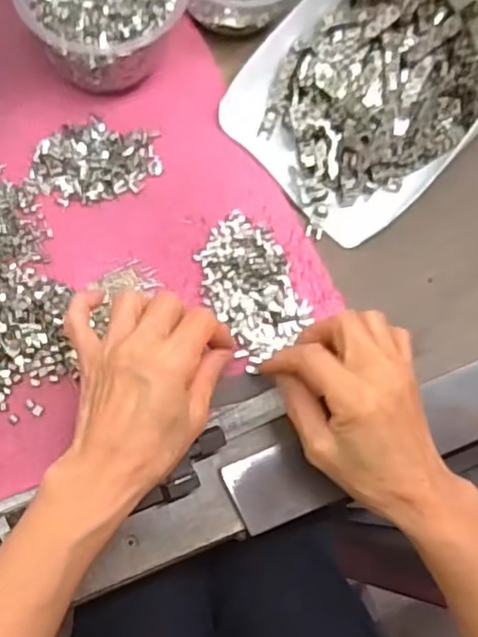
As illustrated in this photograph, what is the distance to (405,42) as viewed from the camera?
51.2cm

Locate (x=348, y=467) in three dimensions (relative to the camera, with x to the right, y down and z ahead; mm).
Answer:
(63, 90, 373)

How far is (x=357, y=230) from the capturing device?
1.629 ft

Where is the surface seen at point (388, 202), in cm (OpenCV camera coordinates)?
(10.1, -7.4, 50.7)

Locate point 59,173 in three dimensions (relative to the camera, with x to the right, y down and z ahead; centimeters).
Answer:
(-13.2, -9.9, 47.2)

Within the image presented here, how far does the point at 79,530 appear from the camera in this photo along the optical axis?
31.2 cm

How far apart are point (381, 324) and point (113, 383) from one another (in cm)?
16.8

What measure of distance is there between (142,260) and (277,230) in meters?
0.098

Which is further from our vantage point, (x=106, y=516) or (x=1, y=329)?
(x=1, y=329)

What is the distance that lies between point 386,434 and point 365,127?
0.234m

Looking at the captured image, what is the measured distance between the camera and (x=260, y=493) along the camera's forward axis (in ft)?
1.326

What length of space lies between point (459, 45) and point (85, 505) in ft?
1.391

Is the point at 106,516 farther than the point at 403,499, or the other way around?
the point at 403,499

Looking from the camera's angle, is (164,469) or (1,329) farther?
(1,329)

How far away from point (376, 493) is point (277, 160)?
25.5 cm

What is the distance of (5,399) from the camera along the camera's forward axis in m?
0.399

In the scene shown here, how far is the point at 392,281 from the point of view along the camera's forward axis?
1.614ft

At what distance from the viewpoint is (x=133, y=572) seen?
1.243 feet

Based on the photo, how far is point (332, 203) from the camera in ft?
1.639

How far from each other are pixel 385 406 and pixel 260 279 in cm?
13.5

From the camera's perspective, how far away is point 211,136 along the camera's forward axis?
1.646 feet

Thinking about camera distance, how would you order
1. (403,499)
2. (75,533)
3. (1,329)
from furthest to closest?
(1,329), (403,499), (75,533)

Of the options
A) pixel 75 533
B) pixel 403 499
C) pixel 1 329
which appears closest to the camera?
pixel 75 533
